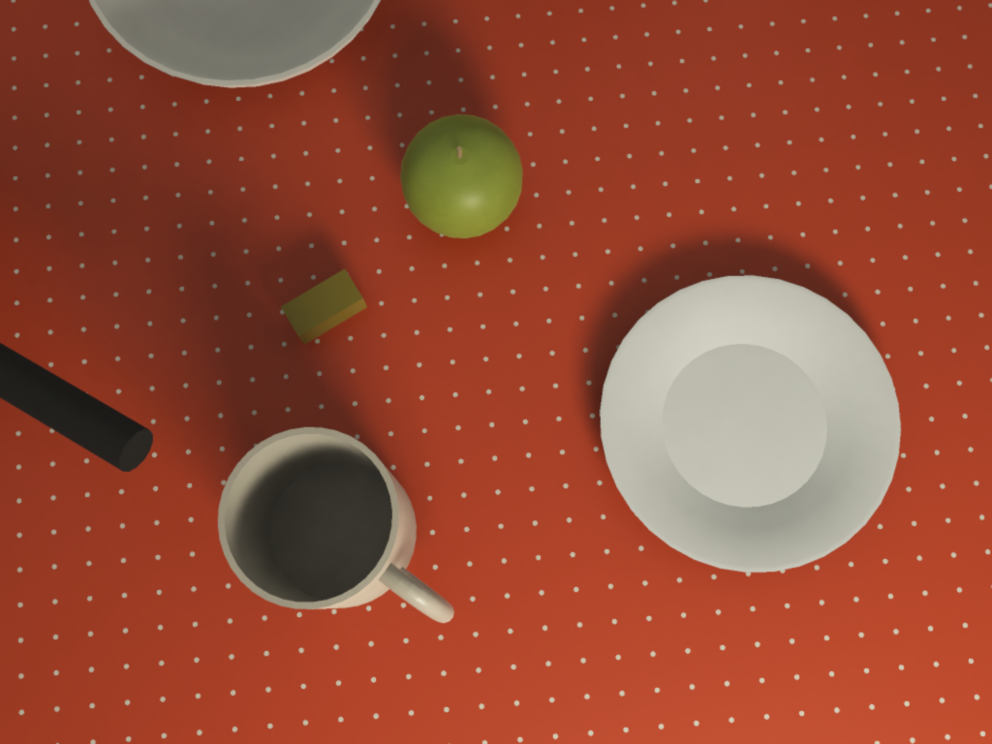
How far does the camera sit from the block near (324, 306) (centimeters)? Round it. Format: JSON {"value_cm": 64}
What's the distance between point (157, 29) and the block near (324, 306) (centimeters)? Round it. Format: JSON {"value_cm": 19}
Report the depth value at the plate near (750, 423). Report lengths in centimeters. Round it. Format: JSON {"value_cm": 64}
I'd like the distance from the camera to point (35, 364). Report lengths in centimeters. Round it. Format: JSON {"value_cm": 55}
What depth would a depth sensor at the camera report for the mug near (321, 525) (centimeters)? Round it. Format: JSON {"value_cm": 63}
please estimate depth for point (157, 29)
Report lengths in centimeters. Round it. Format: JSON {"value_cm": 67}
